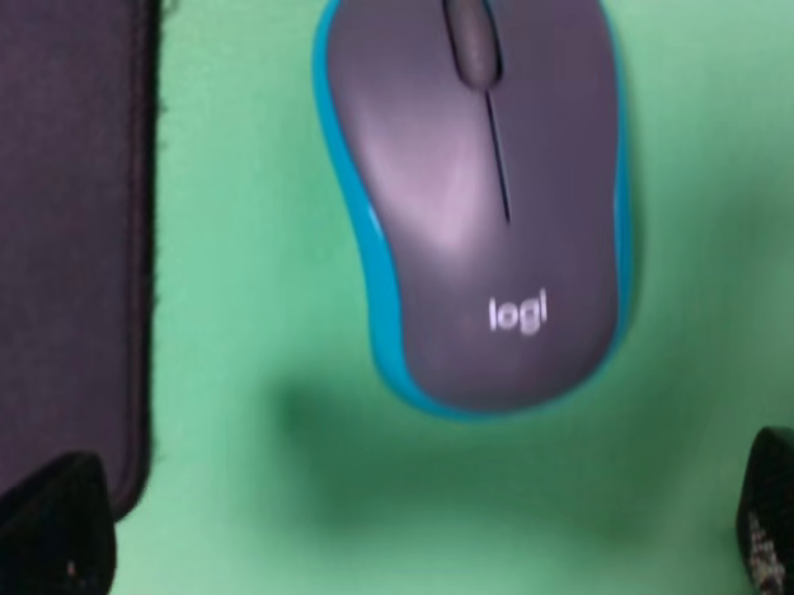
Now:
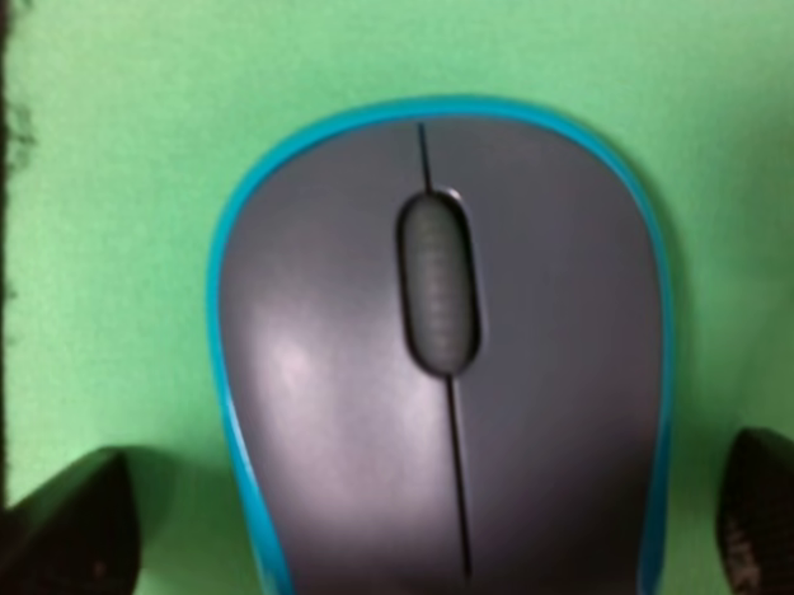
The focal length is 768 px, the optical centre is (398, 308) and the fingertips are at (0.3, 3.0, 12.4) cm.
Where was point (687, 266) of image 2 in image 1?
[632, 69]
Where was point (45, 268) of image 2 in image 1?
[188, 87]
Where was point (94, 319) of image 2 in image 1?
[226, 121]
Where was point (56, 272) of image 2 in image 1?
[196, 89]
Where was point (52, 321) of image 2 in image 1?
[195, 125]
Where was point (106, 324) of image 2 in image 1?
[235, 124]
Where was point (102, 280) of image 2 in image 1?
[230, 92]
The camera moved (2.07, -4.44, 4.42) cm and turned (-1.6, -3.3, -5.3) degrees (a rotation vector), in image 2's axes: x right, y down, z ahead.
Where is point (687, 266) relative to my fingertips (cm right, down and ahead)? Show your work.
In image 1: (632, 69)
Lens distortion: small
Without the rotation = (632, 69) rotated by (1.6, 3.3, 5.3) degrees = (706, 66)
Shift in y = 66 - 266 = -200 px
Pixels from centre = 66 - 308 = -242 px
Depth = (focal length × move down - pixels from centre × move ahead) / shift = (768 × (-4.44) - (-242) × 4.42) / (-200) = (-3409.92 - (-1069.64)) / (-200) = -2340.28 / (-200) = 11.7 cm
Right of the camera = (x - centre x) × depth / focal length = (687 - 398) × 11.7 / 768 = 4.4 cm
Down from the camera = (y - centre y) × depth / focal length = (266 - 308) × 11.7 / 768 = -0.6 cm
Offset = (right, down, depth) - fingertips = (4.4, -0.6, 11.7) - (0.3, 3.0, 12.4) = (4.1, -3.6, -0.7) cm
Is that point where the fingertips would close? no
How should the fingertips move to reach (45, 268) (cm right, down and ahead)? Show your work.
In image 1: (188, 87)
Lens distortion: small
Without the rotation = (188, 87) rotated by (1.6, 3.3, 5.3) degrees = (255, 50)
Shift in y = 50 - 268 = -218 px
Pixels from centre = 50 - 308 = -258 px
Depth = (focal length × move down - pixels from centre × move ahead) / shift = (768 × (-4.44) - (-258) × 4.42) / (-218) = (-3409.92 - (-1140.36)) / (-218) = -2269.56 / (-218) = 10.4 cm
Right of the camera = (x - centre x) × depth / focal length = (45 - 398) × 10.4 / 768 = -4.8 cm
Down from the camera = (y - centre y) × depth / focal length = (268 - 308) × 10.4 / 768 = -0.5 cm
Offset = (right, down, depth) - fingertips = (-4.8, -0.5, 10.4) - (0.3, 3.0, 12.4) = (-5.1, -3.5, -2.0) cm
Is that point where the fingertips would close? no
